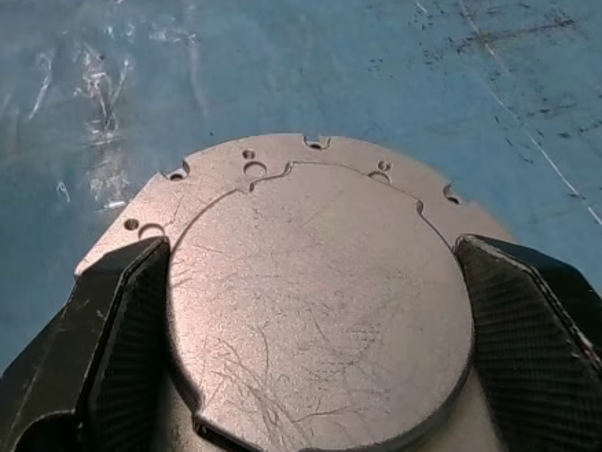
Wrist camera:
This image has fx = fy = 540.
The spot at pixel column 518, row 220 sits 6.8 inches from the camera.
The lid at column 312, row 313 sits 3.7 inches from the camera.
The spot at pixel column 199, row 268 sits 3.8 inches from the camera.
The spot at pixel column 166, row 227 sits 4.2 inches from the camera.
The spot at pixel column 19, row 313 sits 5.7 inches from the camera.
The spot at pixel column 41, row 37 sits 8.3 inches from the camera.
